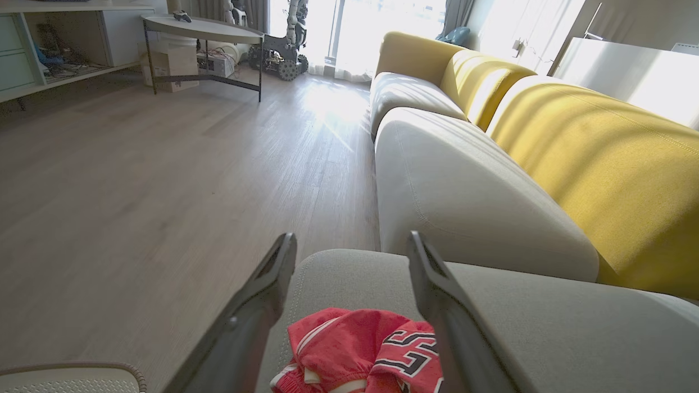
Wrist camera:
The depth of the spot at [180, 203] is 1.1 metres.
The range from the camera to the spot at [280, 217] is 1.1 metres.
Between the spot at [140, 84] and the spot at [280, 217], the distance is 1.8 metres.
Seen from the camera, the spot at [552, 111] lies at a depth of 1.1 metres.
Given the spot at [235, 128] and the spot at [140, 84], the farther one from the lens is the spot at [140, 84].
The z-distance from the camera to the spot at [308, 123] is 2.0 metres.
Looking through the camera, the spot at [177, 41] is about 2.0 metres away.
